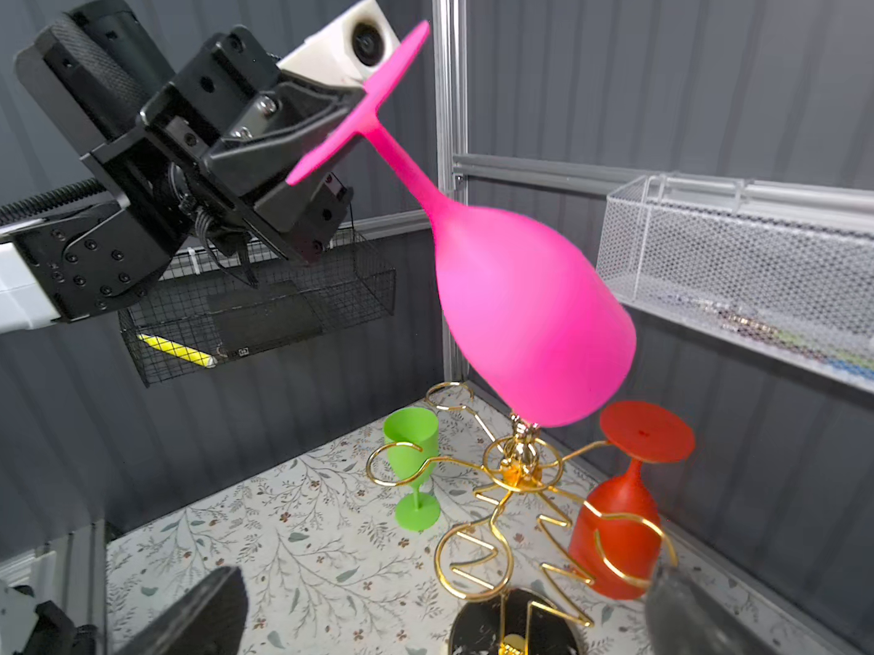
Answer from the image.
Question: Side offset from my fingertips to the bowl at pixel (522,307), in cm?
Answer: right: 3.6cm

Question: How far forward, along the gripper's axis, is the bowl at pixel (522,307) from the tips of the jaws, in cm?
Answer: 11.1cm

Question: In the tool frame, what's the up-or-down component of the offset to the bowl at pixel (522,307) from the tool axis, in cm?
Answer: up: 2.3cm

